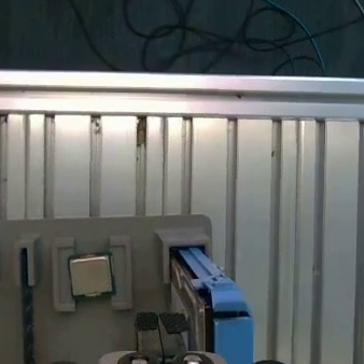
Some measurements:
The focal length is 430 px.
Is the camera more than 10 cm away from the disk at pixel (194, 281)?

Yes

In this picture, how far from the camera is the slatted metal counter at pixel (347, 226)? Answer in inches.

15.8 in

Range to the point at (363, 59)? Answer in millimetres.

1295 mm

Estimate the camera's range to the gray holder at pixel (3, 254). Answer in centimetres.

34.5 cm

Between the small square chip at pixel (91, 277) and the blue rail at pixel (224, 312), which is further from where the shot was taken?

The small square chip

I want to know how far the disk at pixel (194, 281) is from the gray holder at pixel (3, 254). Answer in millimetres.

182 mm

